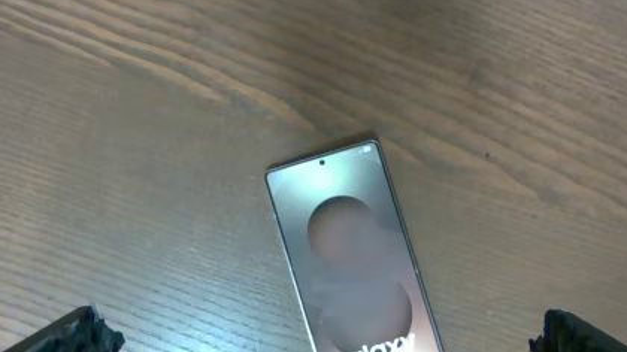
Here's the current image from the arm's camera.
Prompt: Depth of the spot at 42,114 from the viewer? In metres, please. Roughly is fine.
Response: 0.32 metres

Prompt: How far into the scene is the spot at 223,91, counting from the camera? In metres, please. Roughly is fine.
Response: 0.33 metres

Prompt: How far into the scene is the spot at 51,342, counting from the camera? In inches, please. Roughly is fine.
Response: 3 inches

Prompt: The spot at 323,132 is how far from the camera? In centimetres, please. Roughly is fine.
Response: 33 centimetres

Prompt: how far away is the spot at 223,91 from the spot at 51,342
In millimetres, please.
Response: 259 millimetres

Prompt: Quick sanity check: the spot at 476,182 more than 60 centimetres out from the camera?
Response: nope

